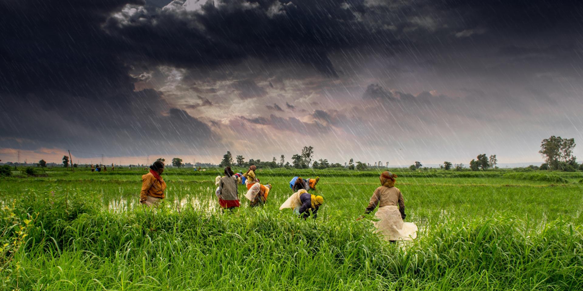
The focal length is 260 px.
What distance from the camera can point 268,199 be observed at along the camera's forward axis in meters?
10.8

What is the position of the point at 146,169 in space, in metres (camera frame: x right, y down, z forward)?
(-26.58, 4.43, 48.00)

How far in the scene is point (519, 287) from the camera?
130 inches

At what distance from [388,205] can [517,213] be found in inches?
251

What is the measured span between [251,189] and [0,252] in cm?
464

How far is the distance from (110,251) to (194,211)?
131cm

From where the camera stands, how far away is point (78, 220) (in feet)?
14.1

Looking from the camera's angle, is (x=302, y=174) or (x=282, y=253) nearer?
(x=282, y=253)

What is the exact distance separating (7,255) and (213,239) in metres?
2.93

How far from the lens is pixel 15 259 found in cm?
307

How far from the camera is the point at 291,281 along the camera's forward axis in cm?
330

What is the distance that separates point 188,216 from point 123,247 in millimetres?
1019

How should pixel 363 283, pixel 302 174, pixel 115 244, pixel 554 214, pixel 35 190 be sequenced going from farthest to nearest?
1. pixel 302 174
2. pixel 554 214
3. pixel 35 190
4. pixel 115 244
5. pixel 363 283

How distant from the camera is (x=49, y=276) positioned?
9.82ft

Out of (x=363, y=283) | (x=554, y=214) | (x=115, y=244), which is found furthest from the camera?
(x=554, y=214)

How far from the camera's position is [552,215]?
8.73m

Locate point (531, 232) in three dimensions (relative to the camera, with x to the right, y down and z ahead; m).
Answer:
(3.83, 1.40, 4.18)

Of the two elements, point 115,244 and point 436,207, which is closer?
point 115,244

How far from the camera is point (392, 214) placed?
4.73 meters

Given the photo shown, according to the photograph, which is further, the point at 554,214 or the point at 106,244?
the point at 554,214

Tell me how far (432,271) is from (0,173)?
35565mm

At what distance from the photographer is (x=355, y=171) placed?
38.2 metres

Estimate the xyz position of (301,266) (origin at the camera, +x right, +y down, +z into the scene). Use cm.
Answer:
(14, 164, 356)
